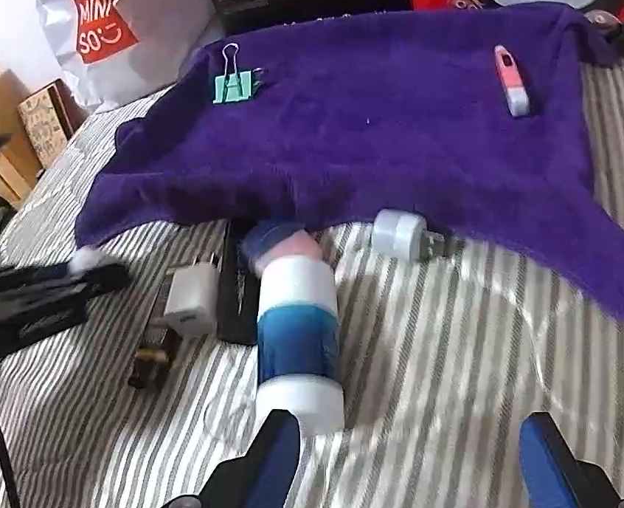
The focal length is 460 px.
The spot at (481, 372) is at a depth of 175 mm.
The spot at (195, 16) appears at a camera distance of 448 mm.
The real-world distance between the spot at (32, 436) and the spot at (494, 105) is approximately 378 mm.
